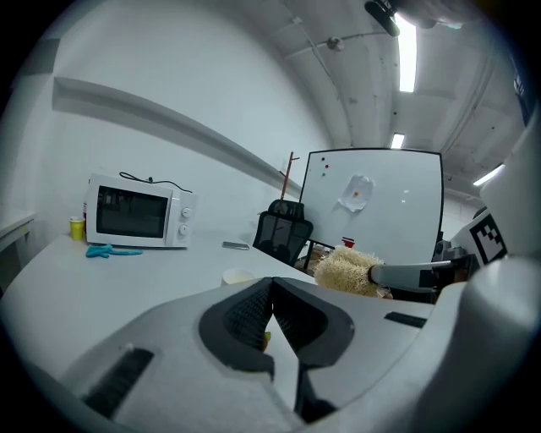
The z-distance from the camera to the point at (299, 139) is 163.6 cm.
A string stretched from the point at (356, 139) to the point at (352, 220) would measure 295.4 cm.
In this photo, of the point at (356, 139) and the point at (346, 270), the one closer to the camera is the point at (346, 270).
A string stretched from the point at (244, 139) to the point at (210, 161) would measure 34.9 cm.
The point at (281, 204) sits 120.1 cm from the camera.
